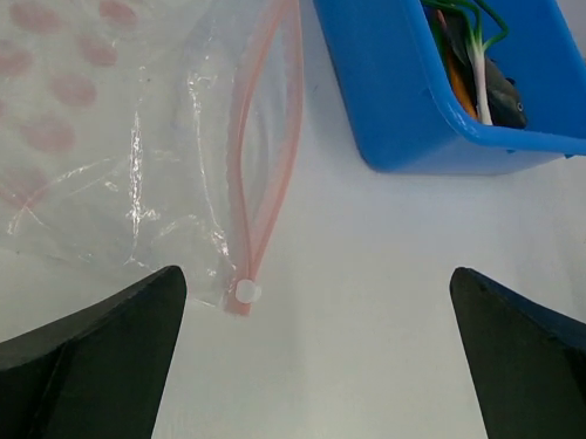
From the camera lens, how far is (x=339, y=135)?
428mm

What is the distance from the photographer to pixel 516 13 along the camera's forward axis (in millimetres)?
550

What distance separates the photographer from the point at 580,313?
1.791 feet

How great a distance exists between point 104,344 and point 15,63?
27.0 cm

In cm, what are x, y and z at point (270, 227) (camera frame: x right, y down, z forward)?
(-1.7, 0.6, 35.1)

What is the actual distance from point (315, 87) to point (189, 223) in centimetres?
19.6

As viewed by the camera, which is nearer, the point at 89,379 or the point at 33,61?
the point at 89,379

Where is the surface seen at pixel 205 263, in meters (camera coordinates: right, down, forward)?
(-0.059, 0.030, 0.314)

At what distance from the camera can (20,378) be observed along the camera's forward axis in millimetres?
71

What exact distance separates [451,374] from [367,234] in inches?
5.71

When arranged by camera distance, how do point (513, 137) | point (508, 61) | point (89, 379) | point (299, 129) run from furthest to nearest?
point (508, 61)
point (299, 129)
point (513, 137)
point (89, 379)

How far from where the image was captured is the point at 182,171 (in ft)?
1.081

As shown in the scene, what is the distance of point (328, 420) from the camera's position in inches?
12.57

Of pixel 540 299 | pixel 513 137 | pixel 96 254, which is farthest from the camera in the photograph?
pixel 540 299

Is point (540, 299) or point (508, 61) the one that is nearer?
point (540, 299)

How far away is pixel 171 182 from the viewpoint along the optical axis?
32.2 centimetres

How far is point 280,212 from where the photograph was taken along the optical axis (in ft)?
1.187

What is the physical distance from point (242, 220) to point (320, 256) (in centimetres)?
7.1

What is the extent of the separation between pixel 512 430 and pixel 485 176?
48.5 centimetres

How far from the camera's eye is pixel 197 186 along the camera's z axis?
33.2 centimetres

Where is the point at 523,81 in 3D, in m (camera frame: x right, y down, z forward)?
(0.286, -0.172, 0.545)

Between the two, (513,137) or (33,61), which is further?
(513,137)

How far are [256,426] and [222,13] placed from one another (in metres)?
0.334
